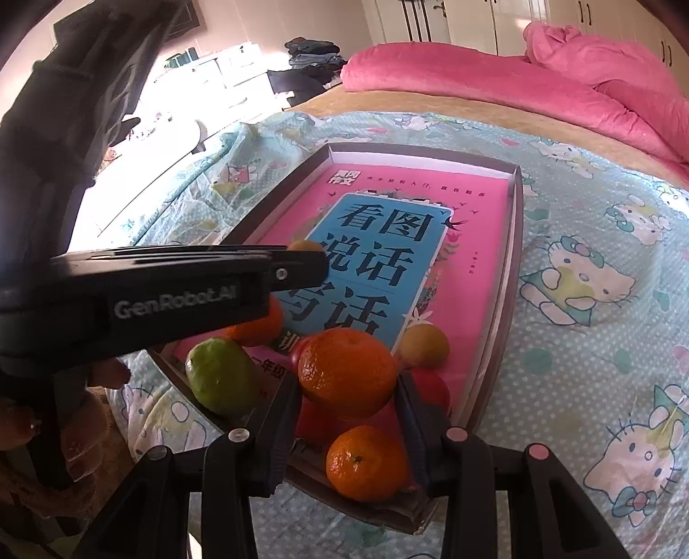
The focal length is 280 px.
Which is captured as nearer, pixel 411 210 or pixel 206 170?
pixel 411 210

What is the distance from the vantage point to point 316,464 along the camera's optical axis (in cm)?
12.3

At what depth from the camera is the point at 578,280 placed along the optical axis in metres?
0.170

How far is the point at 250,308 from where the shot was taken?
73mm

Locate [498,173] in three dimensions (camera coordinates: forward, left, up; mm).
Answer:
(239, -152, 110)

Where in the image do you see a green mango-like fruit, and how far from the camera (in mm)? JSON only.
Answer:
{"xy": [221, 378], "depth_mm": 138}

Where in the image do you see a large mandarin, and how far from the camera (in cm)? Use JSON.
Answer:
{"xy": [348, 371], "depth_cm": 10.2}

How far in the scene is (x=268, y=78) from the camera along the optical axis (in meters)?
1.222

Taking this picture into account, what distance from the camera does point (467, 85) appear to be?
49.9 cm

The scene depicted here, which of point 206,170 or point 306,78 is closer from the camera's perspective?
point 206,170

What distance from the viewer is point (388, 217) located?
248mm

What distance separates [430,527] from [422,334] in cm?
10.8

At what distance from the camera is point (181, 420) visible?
16.7 cm

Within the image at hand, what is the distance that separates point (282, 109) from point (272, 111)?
0.107 m

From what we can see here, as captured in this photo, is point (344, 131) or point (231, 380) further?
point (344, 131)

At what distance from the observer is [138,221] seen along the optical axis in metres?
0.442

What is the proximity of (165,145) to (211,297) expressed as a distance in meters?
1.265

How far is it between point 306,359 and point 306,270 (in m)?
0.043

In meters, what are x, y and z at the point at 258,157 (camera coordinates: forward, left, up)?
(0.424, 0.141, 0.205)
